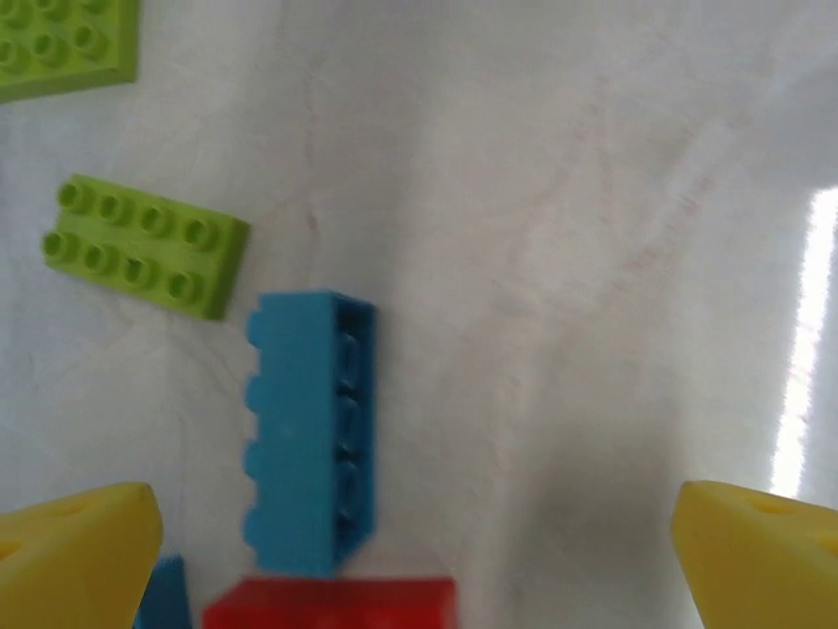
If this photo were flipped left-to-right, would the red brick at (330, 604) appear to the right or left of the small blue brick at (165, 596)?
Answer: left
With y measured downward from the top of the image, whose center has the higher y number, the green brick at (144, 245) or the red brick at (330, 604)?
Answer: the red brick
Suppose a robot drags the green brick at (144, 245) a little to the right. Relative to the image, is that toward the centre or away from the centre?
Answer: toward the centre
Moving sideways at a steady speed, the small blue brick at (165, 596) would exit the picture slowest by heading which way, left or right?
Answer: right
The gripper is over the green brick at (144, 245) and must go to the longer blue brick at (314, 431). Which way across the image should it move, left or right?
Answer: right
